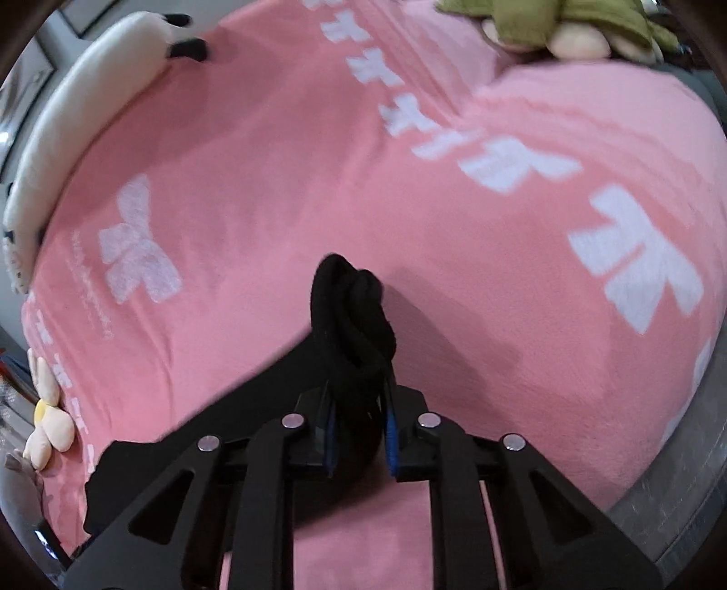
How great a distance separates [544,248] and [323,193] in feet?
0.96

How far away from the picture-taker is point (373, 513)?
0.13 m

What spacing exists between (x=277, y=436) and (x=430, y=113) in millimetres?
482

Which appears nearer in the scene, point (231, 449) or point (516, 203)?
point (231, 449)

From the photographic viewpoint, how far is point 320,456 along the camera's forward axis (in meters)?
0.07

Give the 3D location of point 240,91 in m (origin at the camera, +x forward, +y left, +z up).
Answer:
(0.368, 0.218, 0.370)

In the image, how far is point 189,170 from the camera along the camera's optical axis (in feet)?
1.27

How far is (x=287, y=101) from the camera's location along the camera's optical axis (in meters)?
0.38

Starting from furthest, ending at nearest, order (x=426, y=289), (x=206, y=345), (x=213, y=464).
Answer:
(x=206, y=345), (x=426, y=289), (x=213, y=464)

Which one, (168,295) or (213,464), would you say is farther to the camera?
(168,295)

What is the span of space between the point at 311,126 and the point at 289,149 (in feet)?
0.18

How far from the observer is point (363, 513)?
0.14 metres

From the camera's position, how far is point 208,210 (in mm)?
395

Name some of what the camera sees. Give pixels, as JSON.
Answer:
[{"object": "pants", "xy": [350, 309]}, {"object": "green plush toy", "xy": [559, 22]}]

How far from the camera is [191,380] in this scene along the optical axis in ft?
1.07

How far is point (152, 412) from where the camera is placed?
14.46 inches

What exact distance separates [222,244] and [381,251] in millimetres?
282

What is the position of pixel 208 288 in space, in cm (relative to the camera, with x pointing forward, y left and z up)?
(39.2, 23.8, 1.5)
